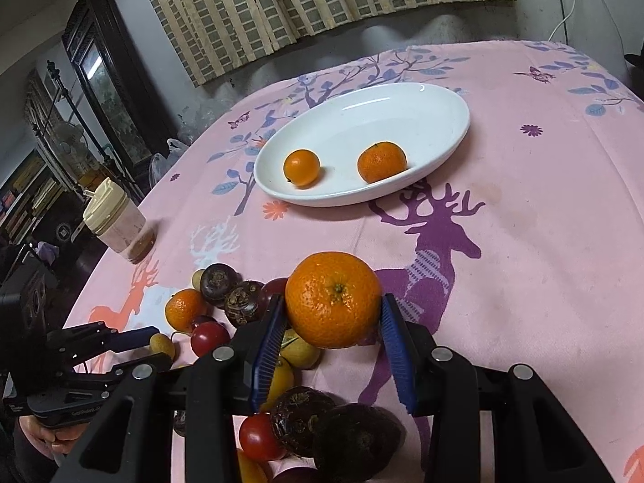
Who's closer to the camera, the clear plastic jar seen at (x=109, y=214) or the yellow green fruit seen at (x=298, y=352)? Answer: The yellow green fruit
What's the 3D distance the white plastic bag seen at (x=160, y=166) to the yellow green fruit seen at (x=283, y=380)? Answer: 1.332 m
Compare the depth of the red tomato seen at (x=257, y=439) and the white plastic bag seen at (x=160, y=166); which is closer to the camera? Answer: The red tomato
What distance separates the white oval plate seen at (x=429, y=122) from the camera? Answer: 0.302 m
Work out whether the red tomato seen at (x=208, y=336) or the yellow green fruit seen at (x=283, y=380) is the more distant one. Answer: The red tomato
